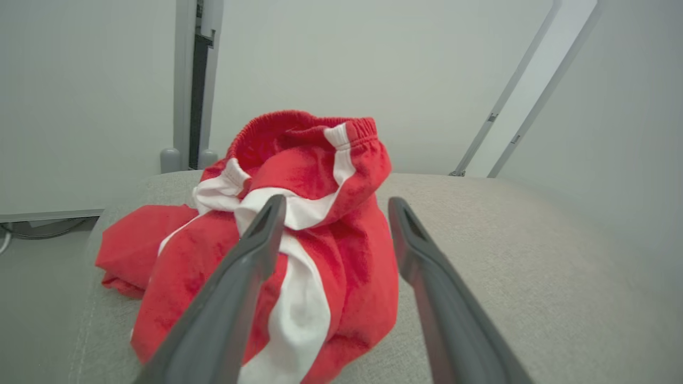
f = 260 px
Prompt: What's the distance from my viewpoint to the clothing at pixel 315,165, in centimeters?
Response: 17.8 cm

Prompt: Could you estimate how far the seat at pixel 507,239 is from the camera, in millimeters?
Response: 380 mm

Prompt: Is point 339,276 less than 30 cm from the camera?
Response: Yes

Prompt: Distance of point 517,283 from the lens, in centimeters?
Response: 30.1 cm

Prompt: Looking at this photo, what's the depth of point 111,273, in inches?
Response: 7.2 in

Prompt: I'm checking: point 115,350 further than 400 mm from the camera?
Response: No

